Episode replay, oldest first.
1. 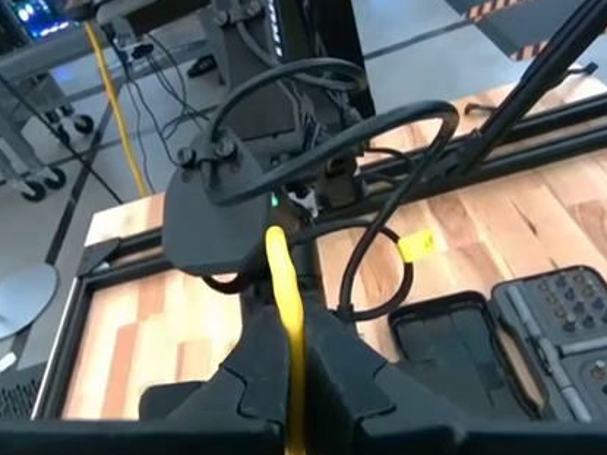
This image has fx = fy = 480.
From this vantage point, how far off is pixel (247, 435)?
0.1 feet

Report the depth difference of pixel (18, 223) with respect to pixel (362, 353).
7.2 feet

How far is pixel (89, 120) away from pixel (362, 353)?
10.0 feet

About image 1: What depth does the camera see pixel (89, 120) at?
9.0 feet

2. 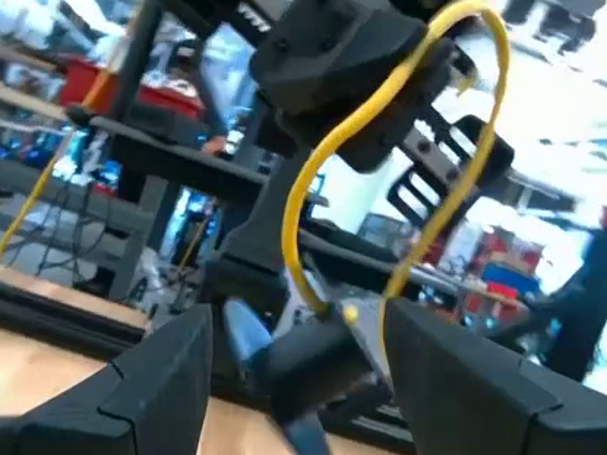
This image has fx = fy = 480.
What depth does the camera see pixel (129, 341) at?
1.6 feet

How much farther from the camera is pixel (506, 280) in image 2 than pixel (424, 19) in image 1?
3.4 feet

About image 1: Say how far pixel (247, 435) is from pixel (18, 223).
8.7 feet

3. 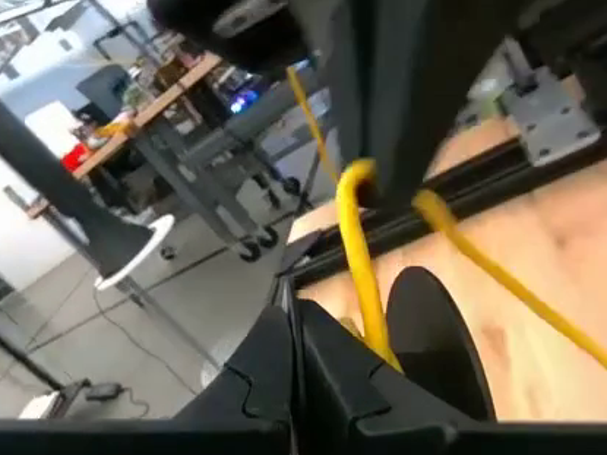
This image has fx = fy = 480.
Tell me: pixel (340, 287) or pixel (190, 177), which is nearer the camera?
pixel (340, 287)

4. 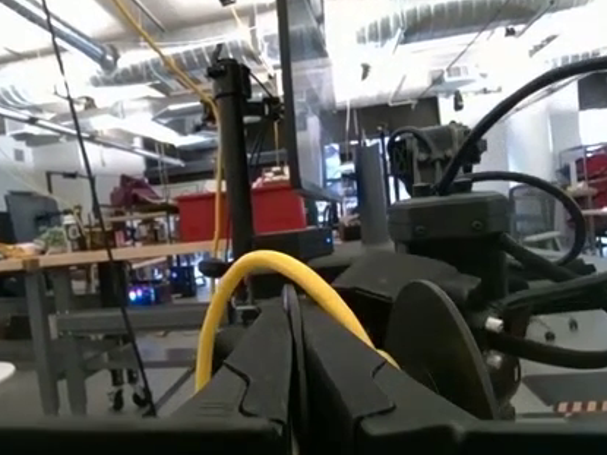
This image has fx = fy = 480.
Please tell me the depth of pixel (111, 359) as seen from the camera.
7.6 feet

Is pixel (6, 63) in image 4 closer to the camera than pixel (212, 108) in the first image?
no

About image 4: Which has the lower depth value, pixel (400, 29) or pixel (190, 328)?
pixel (190, 328)

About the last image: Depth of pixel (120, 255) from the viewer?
6.6 feet

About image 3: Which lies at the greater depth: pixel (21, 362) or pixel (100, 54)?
pixel (100, 54)

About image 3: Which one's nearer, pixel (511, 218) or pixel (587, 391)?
pixel (587, 391)

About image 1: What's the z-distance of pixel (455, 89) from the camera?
6.5 feet

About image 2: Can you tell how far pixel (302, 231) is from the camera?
3.1 feet

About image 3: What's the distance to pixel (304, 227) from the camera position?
2.2 feet

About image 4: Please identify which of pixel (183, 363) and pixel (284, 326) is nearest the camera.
pixel (284, 326)

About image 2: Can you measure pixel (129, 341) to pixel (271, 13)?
1.3 feet

